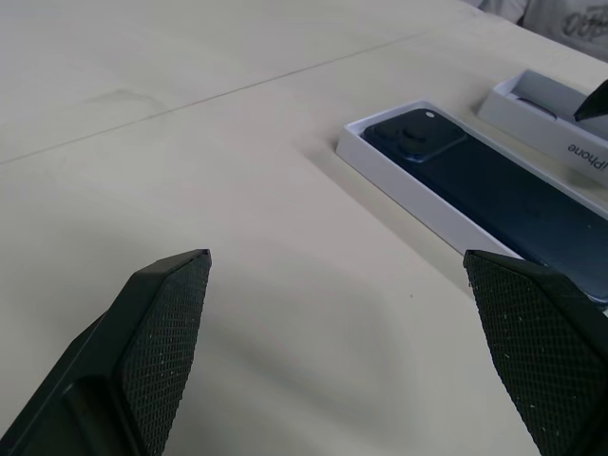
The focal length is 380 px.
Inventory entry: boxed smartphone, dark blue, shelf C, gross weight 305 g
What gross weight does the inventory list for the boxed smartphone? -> 305 g
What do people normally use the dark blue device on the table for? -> Making calls and using apps
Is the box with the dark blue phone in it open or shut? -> Open
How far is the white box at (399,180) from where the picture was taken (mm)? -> 214 mm
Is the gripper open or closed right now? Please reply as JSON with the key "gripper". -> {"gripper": "open"}
